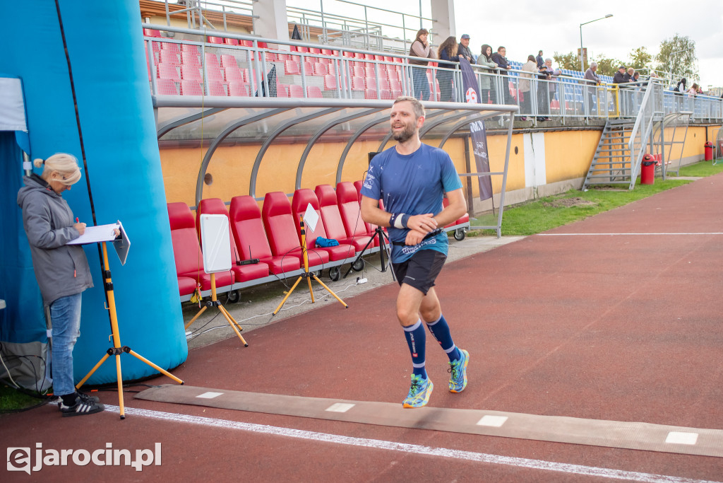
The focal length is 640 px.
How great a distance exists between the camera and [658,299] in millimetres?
7395

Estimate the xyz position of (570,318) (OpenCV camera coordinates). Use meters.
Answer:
(2.24, 0.83, 6.84)

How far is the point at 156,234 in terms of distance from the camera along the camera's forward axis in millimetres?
5961

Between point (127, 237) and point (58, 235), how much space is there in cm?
52

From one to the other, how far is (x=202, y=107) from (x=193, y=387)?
339cm

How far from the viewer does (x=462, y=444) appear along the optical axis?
3926mm

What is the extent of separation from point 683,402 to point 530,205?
15382mm

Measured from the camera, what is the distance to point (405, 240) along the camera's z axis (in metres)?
4.43

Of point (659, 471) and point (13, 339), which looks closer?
point (659, 471)

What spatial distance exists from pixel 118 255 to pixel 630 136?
21.0 m

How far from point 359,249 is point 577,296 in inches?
155

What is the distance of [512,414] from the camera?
169 inches

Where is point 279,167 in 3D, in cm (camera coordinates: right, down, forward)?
(-146, -130, 1130)

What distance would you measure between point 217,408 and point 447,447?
6.51 feet

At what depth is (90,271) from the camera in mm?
5527

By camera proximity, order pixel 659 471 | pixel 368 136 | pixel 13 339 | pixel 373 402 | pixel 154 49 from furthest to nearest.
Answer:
1. pixel 368 136
2. pixel 154 49
3. pixel 13 339
4. pixel 373 402
5. pixel 659 471

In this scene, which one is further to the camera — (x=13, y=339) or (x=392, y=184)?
(x=13, y=339)

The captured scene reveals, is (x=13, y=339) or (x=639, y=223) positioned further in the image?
(x=639, y=223)

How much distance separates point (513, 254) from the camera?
1164cm

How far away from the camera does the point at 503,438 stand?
3943 millimetres

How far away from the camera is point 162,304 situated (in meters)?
5.98

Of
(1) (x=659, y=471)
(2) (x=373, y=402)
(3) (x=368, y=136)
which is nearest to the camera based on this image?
(1) (x=659, y=471)

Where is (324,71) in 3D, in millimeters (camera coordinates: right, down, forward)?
(-822, -3757, 14109)
